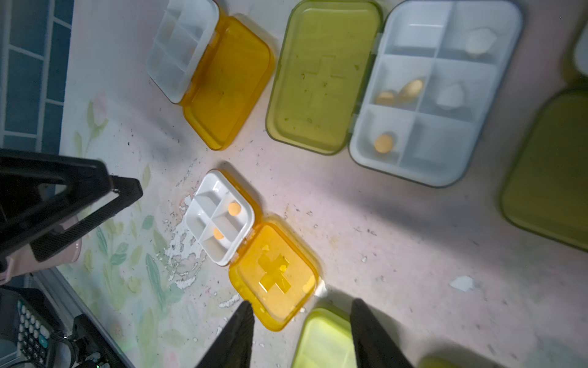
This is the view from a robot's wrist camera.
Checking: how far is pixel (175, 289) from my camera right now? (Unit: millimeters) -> About 246 mm.
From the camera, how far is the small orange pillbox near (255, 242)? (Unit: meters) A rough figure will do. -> About 0.19 m.
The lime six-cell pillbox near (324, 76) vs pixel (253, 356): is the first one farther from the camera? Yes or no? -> No.
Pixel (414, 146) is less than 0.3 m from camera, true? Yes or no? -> Yes.
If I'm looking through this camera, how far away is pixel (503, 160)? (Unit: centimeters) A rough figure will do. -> About 12 cm.
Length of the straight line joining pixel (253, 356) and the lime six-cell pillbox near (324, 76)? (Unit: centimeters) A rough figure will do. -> About 25 cm.
